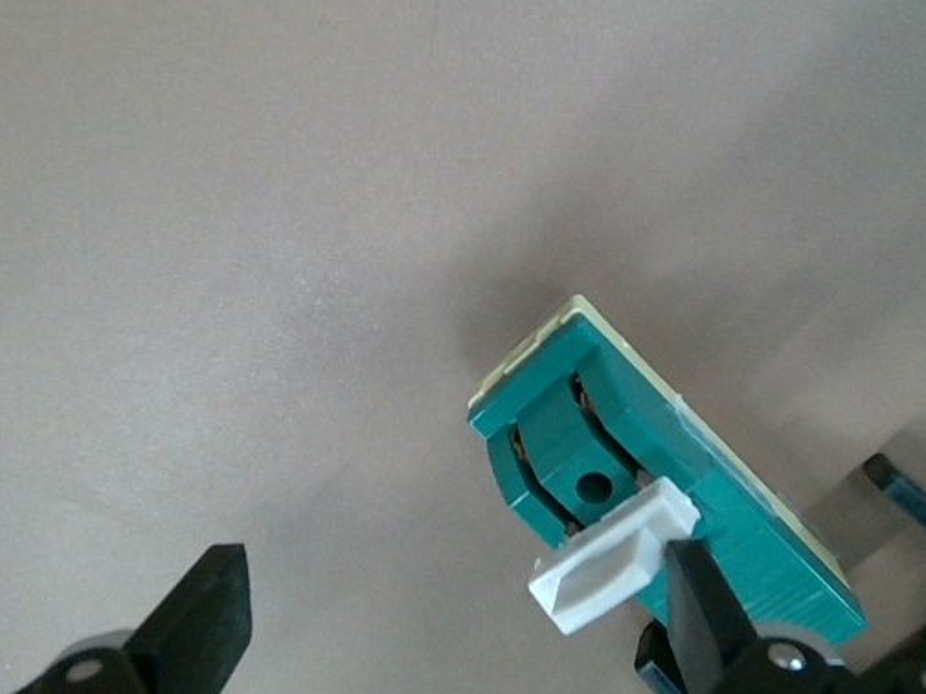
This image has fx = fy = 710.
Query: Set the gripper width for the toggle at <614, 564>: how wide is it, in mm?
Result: 18mm
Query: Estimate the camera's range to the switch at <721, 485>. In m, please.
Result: 0.186m
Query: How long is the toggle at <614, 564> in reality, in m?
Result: 0.043m
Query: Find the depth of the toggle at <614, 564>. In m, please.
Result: 0.158m
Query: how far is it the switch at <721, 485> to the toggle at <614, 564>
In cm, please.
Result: 4.4cm
